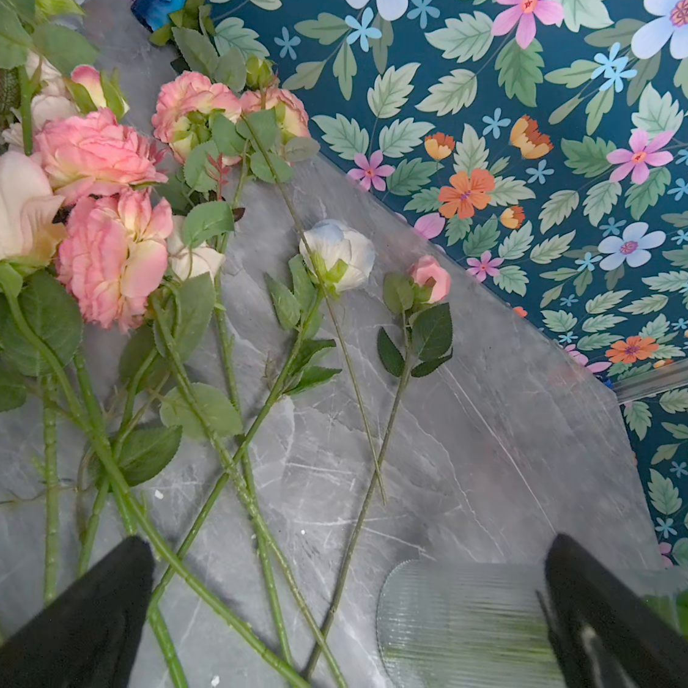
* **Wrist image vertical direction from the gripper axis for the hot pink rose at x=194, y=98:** up
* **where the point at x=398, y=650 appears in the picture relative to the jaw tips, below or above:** below
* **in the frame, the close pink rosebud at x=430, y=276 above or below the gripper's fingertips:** above
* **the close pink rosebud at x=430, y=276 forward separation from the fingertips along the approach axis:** 39.9 centimeters
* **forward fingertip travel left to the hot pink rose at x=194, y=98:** 31.6 centimeters
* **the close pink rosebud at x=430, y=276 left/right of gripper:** right
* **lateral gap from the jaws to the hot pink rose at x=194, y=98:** 13.3 centimeters left
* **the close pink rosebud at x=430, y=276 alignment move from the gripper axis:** 8.9 centimeters right; 8.6 centimeters down
